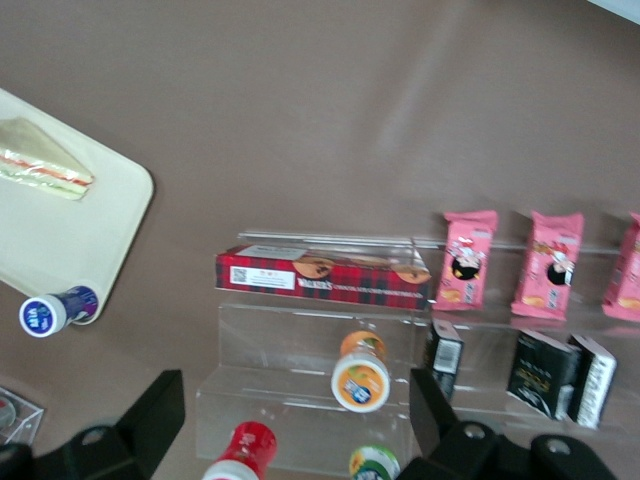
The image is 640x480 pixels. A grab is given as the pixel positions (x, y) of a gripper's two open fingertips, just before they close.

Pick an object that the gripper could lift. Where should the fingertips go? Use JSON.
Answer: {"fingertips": [[47, 286], [66, 335]]}

